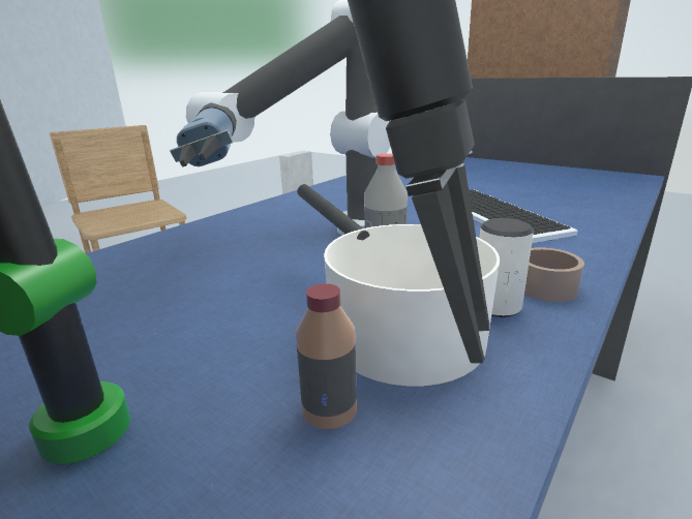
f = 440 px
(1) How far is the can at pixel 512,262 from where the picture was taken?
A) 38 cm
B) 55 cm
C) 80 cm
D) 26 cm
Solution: B
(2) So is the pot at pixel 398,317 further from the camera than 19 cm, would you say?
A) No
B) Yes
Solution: B
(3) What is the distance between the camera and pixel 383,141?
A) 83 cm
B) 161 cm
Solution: A
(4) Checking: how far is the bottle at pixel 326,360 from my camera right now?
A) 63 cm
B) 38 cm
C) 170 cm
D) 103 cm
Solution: B
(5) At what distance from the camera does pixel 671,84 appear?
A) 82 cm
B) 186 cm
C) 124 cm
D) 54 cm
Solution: C
